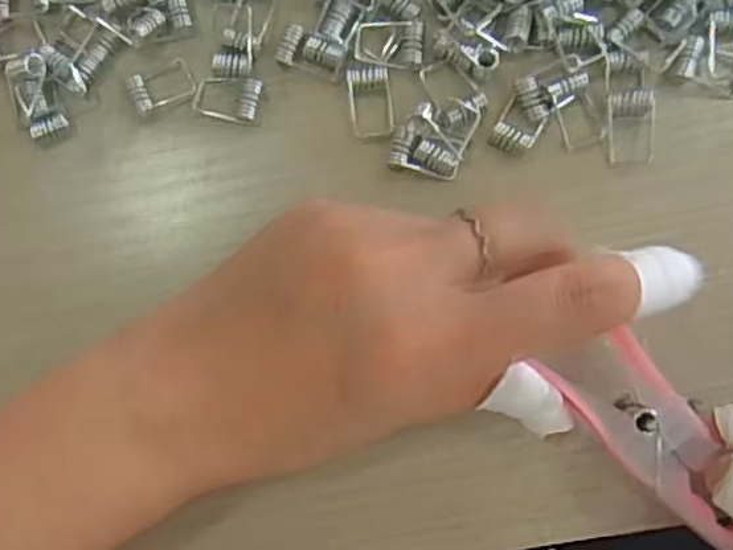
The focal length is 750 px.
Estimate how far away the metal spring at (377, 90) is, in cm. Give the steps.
Opposite edges: (365, 63), (374, 138)
True size ≈ 2.5 cm
Apparent size = √((374 − 365)² + (138 − 63)²) = 76 px
Depth = focal length × true size / apparent size = 750 × 2.5 / 76 = 24.7 cm
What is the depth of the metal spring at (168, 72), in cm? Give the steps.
Opposite edges: (130, 99), (193, 74)
True size ≈ 2.3 cm
Apparent size = √((193 − 130)² + (99 − 74)²) = 68 px
Depth = focal length × true size / apparent size = 750 × 2.3 / 68 = 25.4 cm
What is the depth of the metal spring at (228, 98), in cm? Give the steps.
Opposite edges: (192, 100), (261, 101)
True size ≈ 2.3 cm
Apparent size = √((261 − 192)² + (101 − 100)²) = 69 px
Depth = focal length × true size / apparent size = 750 × 2.3 / 69 = 25.0 cm
